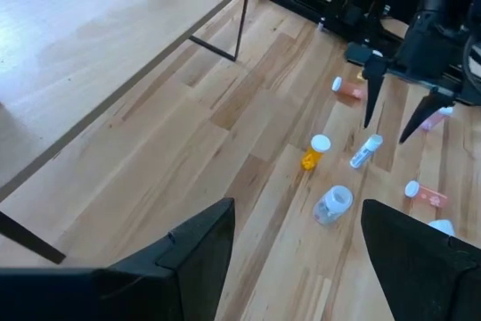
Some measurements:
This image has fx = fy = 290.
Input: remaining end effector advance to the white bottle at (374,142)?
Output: 30.4 cm more.
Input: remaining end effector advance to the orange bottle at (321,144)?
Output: 29.0 cm more.
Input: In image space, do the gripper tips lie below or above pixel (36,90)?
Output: The gripper tips appear below pixel (36,90) in the camera image.
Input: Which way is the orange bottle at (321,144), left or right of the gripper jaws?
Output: Right, I think.
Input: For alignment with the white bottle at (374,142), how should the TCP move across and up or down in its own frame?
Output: Go 12.7 cm right and 5.8 cm down.
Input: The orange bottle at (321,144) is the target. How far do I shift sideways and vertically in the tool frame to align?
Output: Shift 4.8 cm right and 5.7 cm down.
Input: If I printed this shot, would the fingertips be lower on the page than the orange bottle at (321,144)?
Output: Yes.
